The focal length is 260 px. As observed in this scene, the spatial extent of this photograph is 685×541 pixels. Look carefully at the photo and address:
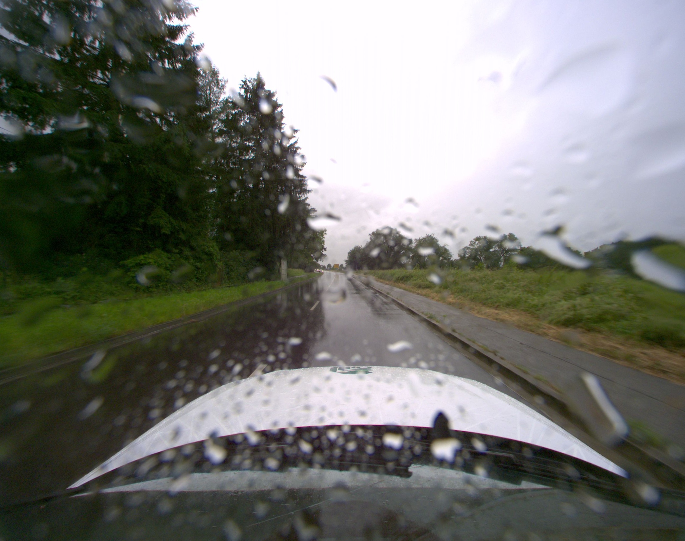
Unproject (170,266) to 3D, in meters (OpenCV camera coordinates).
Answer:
(-9.68, -0.11, 14.04)

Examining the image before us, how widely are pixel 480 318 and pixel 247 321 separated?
21.3m

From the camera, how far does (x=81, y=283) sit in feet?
32.3

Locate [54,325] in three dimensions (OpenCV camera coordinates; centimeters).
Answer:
(-583, 111, 510)

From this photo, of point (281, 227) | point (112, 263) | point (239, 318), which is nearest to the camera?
point (112, 263)

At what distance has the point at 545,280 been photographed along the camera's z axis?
9379mm

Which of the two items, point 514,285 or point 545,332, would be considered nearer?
point 545,332

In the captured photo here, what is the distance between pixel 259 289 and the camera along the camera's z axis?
1649 cm

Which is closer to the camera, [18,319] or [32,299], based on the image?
[18,319]

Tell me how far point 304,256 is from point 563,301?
40.6 meters

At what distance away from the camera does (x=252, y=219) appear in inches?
1040

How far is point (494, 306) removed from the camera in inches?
348

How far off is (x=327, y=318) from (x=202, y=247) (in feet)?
41.7

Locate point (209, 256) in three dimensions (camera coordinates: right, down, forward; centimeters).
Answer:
(-921, -83, 1708)

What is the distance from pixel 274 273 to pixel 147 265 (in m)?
20.5

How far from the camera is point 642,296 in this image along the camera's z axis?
5.34 m

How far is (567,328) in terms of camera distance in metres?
5.58

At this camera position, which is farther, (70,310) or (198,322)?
(198,322)

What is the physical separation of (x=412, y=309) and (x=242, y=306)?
8508 millimetres

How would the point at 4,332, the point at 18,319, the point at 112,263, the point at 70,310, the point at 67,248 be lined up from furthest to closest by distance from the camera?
the point at 112,263 → the point at 67,248 → the point at 70,310 → the point at 18,319 → the point at 4,332

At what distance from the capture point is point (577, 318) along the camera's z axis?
566 centimetres

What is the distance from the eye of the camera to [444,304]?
10574mm

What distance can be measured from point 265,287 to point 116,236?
8.59 metres
